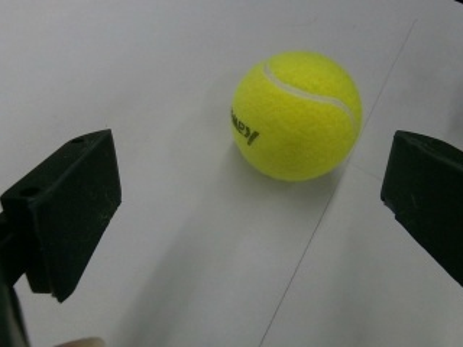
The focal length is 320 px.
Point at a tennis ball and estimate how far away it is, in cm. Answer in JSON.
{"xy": [295, 104], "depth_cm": 13.5}
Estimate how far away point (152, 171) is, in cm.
17.6
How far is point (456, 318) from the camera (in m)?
0.159
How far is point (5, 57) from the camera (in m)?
0.203
